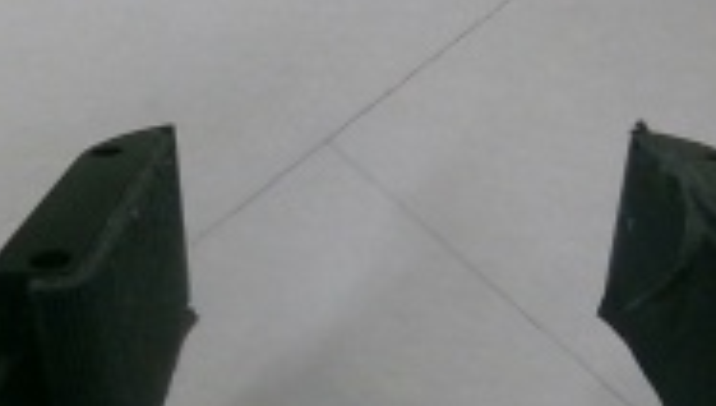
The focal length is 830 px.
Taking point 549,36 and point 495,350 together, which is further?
point 549,36

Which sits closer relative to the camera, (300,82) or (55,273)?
(55,273)

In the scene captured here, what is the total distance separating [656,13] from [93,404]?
15.0 cm

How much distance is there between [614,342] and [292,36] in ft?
0.291

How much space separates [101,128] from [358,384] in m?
0.071

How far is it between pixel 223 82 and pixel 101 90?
0.024 m

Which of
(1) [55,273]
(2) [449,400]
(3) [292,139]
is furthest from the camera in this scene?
(3) [292,139]

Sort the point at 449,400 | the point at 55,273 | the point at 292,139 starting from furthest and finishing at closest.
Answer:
the point at 292,139, the point at 449,400, the point at 55,273

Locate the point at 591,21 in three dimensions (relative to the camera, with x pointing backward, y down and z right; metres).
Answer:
(-0.182, -0.038, 0.050)

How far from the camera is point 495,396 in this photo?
0.137 m

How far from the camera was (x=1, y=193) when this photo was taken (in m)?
0.152

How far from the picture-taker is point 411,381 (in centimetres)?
13.8

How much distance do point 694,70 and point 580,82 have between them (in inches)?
0.97

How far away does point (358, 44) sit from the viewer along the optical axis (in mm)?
176

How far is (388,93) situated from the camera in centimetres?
17.0

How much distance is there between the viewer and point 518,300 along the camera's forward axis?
147 millimetres

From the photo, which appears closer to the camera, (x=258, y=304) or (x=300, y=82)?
(x=258, y=304)

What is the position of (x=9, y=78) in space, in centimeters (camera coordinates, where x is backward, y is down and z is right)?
(-16.6, -2.4, -6.9)

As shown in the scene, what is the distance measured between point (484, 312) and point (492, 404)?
0.017 metres

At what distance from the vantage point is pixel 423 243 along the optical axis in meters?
0.152

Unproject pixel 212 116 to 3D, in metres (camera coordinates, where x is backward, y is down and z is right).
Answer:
(-0.164, -0.017, -0.028)

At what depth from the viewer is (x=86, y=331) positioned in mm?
76

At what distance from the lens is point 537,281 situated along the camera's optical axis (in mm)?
149
